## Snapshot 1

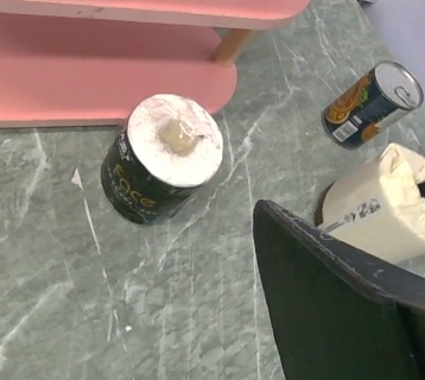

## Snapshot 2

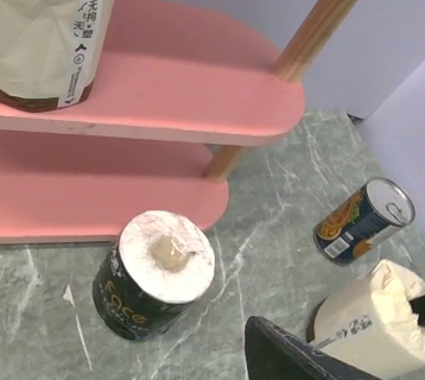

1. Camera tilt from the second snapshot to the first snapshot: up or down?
down
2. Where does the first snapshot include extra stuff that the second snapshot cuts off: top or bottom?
bottom
